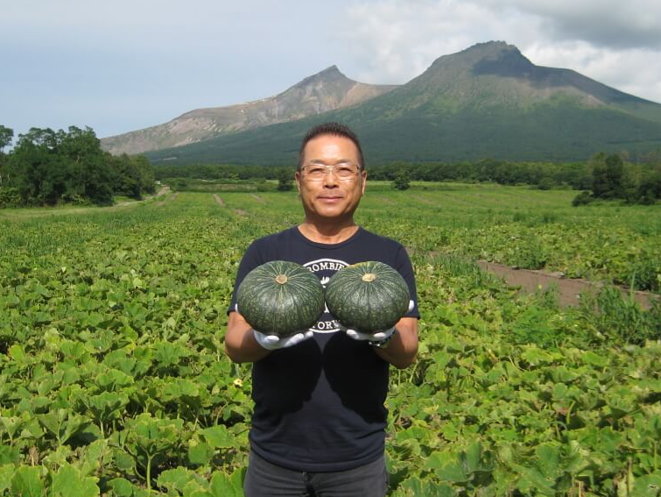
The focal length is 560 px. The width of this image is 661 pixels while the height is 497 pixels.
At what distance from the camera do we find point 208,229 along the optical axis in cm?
2328

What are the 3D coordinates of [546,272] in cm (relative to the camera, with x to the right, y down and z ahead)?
(568, 63, 1498)

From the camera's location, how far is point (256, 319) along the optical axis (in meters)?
1.84

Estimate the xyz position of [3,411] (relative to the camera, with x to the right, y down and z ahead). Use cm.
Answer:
(-239, 119, 399)

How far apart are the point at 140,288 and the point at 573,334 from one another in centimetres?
656

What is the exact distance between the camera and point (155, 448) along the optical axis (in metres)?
3.38

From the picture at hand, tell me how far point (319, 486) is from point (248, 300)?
0.82 m

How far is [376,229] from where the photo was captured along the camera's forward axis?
1065 inches

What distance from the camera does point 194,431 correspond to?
3955mm

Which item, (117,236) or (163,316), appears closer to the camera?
(163,316)

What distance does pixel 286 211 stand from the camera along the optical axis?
146 feet

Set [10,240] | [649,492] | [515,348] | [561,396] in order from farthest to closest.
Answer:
[10,240] > [515,348] > [561,396] > [649,492]

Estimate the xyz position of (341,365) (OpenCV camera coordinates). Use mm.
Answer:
(40, 452, 2166)

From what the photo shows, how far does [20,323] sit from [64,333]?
55 cm

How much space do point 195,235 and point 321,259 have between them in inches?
726

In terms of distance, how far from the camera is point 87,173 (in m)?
67.4

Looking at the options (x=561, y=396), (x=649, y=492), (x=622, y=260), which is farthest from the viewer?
(x=622, y=260)

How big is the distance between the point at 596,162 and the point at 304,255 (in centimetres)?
8207

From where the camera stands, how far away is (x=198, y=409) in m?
4.28

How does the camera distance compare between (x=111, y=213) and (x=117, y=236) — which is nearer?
(x=117, y=236)

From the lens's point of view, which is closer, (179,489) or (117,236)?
(179,489)

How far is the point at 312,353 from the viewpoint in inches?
85.7

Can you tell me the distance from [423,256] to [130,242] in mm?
8994
